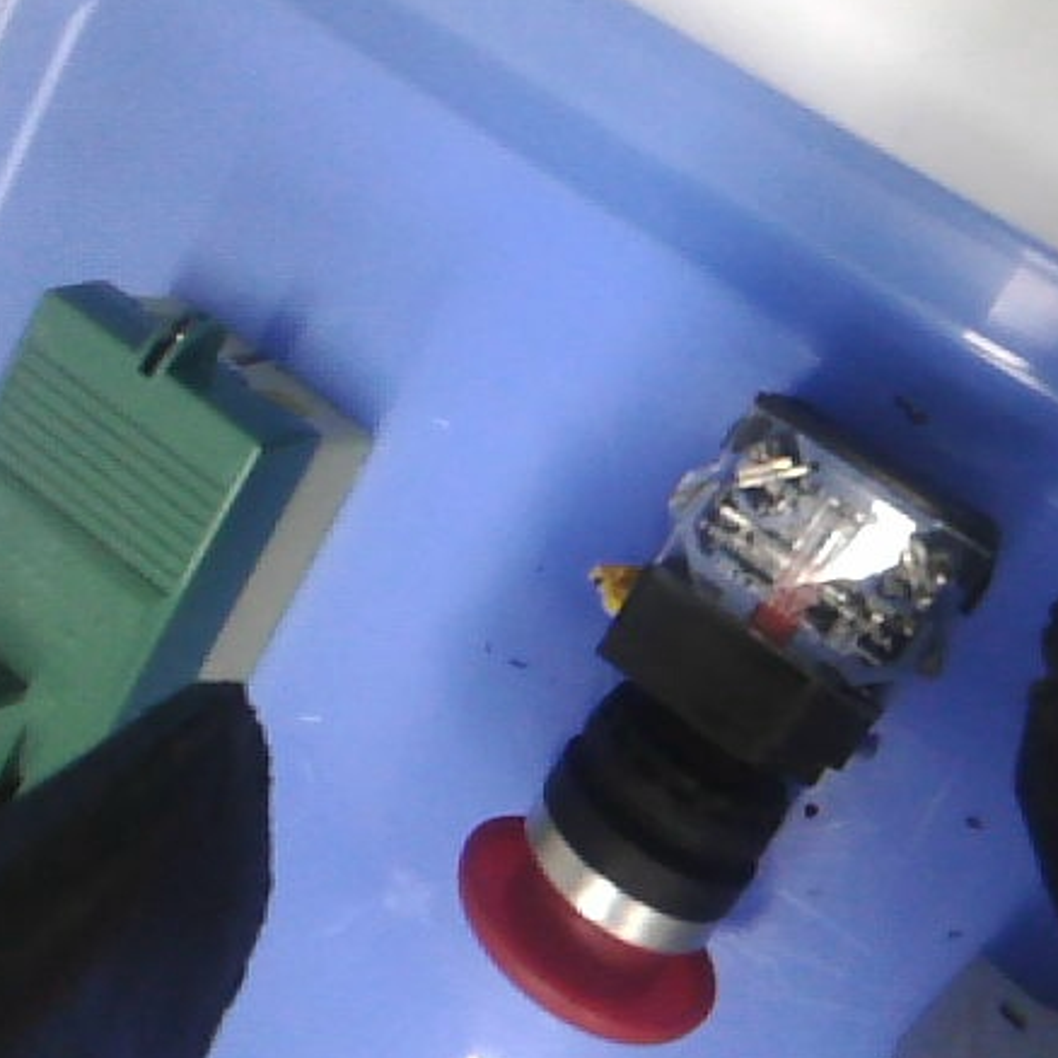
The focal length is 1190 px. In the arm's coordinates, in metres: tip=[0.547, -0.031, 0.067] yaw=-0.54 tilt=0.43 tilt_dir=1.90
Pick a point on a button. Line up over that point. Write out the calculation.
Button: at (716, 735)
Where the gripper would land: (694, 762)
Offset right in the image ≈ 0.002 m
Offset up in the image ≈ 0.004 m
Image right, in the arm's axes = (cos(yaw), sin(yaw)) = (cos(-0.54), sin(-0.54)) = (0.858, -0.514)
Image up, in the arm's axes = (-sin(yaw), cos(yaw)) = (0.514, 0.858)
Move = offset right × image right + offset up × image up = 0.002 × (0.858, -0.514) + 0.004 × (0.514, 0.858) = (0.004, 0.002) m
New position = tip + move = (0.547, -0.031) + (0.004, 0.002) = (0.551, -0.029) m
Length of the move = √(0.004² + 0.002²) = 0.004 m
Lined up already (within 0.02 m)? 0.004 < 0.02, so yes
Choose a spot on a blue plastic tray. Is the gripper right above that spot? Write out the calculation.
Blue plastic tray: at (477, 269)
Where the gripper would land: (694, 762)
Offset right in the image ≈ -0.042 m
Offset up in the image ≈ 0.058 m
Image right, in the arm's axes = (cos(yaw), sin(yaw)) = (cos(-0.54), sin(-0.54)) = (0.858, -0.514)
Image up, in the arm's axes = (-sin(yaw), cos(yaw)) = (0.514, 0.858)
Move = offset right × image right + offset up × image up = -0.042 × (0.858, -0.514) + 0.058 × (0.514, 0.858) = (-0.006, 0.071) m
New position = tip + move = (0.547, -0.031) + (-0.006, 0.071) = (0.541, 0.040) m
Length of the move = √((-0.006)² + 0.071²) = 0.071 m
Lined up (within 0.02 m)? 0.071 ≥ 0.02, so no
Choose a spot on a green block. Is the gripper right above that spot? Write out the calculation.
Green block: at (100, 535)
Where the gripper would land: (694, 762)
Offset right in the image ≈ -0.079 m
Offset up in the image ≈ 0.020 m
Image right, in the arm's axes = (cos(yaw), sin(yaw)) = (cos(-0.54), sin(-0.54)) = (0.858, -0.514)
Image up, in the arm's axes = (-sin(yaw), cos(yaw)) = (0.514, 0.858)
Move = offset right × image right + offset up × image up = -0.079 × (0.858, -0.514) + 0.020 × (0.514, 0.858) = (-0.058, 0.058) m
New position = tip + move = (0.547, -0.031) + (-0.058, 0.058) = (0.489, 0.027) m
Length of the move = √((-0.058)² + 0.058²) = 0.082 m
Lined up (within 0.02 m)? 0.082 ≥ 0.02, so no
